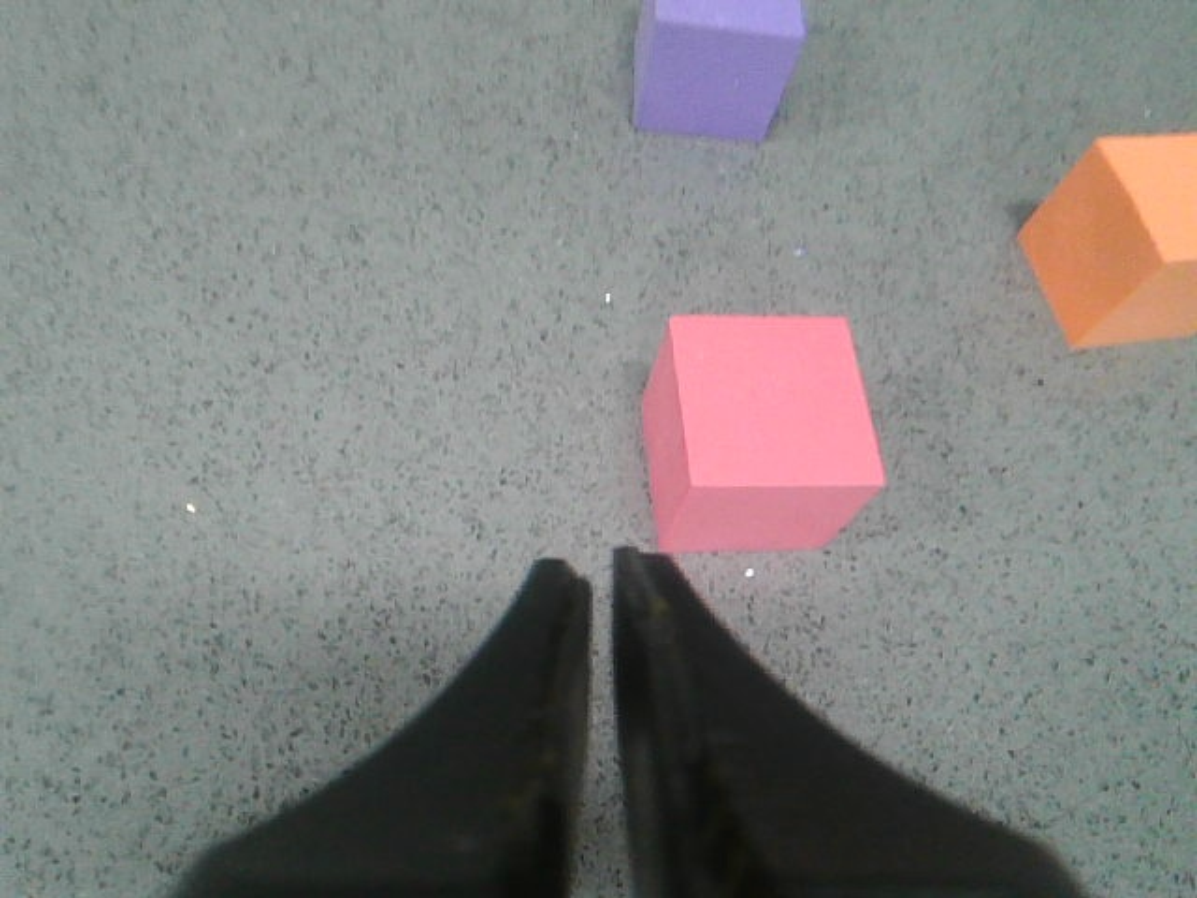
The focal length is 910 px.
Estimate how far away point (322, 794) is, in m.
0.06
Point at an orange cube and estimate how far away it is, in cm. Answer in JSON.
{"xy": [1108, 244], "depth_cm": 35.9}
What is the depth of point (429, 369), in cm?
34.6
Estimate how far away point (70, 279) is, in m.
0.35
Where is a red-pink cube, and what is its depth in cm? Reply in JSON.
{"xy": [762, 449], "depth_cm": 27.7}
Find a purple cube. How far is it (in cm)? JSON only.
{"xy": [717, 60], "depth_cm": 38.1}
